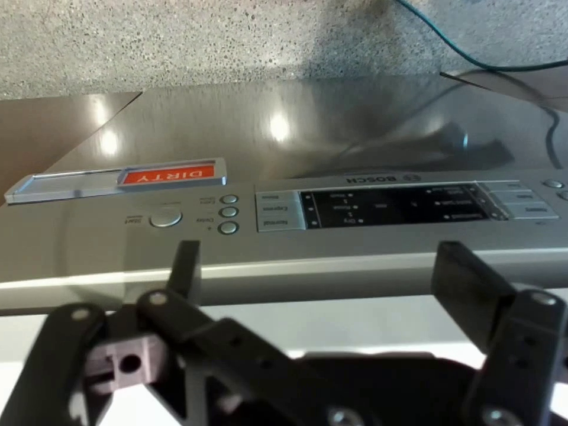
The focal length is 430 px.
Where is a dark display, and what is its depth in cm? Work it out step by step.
Pixel: (439, 203)
Edge pixels: (303, 209), (487, 201)
Apparent size = √((487 − 303)² + (209 − 201)²) = 184 px
True size ≈ 11.6 cm
Distance = focal length × true size ÷ apparent size = 430 × 11.6 ÷ 184 = 27.1 cm
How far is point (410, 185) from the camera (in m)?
0.297
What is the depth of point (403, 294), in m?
0.247
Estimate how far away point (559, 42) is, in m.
0.933
